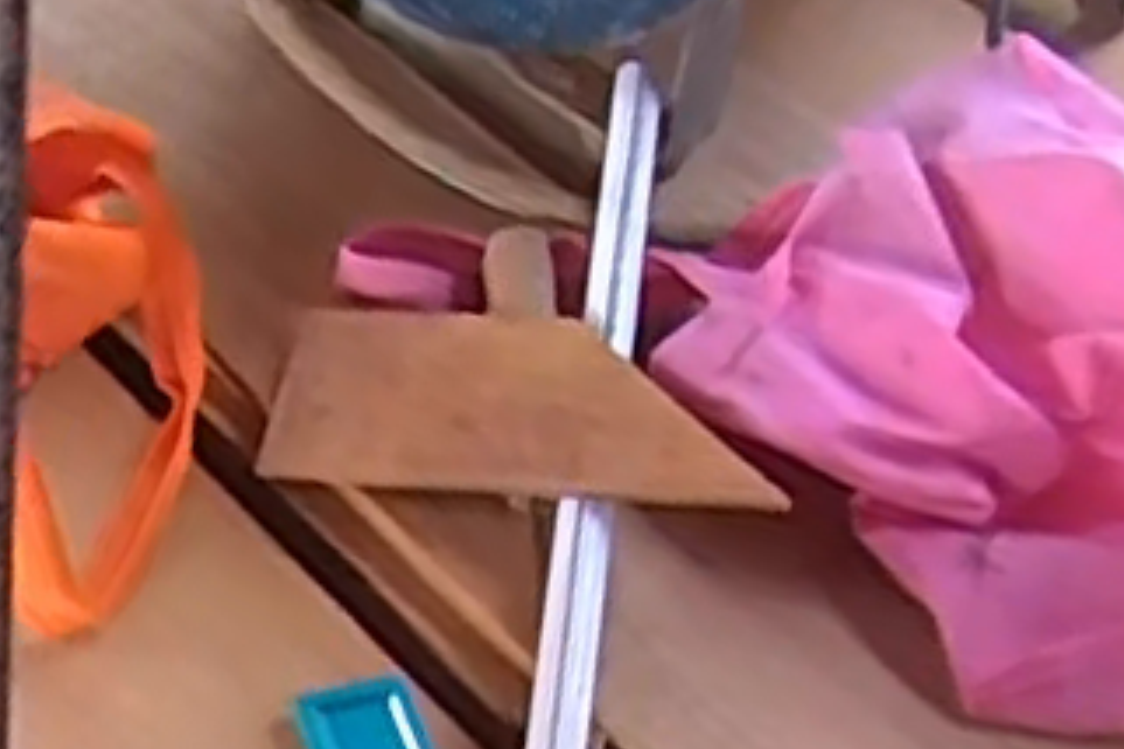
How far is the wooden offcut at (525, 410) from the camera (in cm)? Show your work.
Endpoints: (258, 467), (788, 498)
True size: about 20.1 cm
Apparent size = sqrt((788 - 258)^2 + (498 - 467)^2) = 531 px
Focal length: about 1950 px
Depth = focal length * true size / apparent size = 1950 * 20.1 / 531 = 73.8 cm
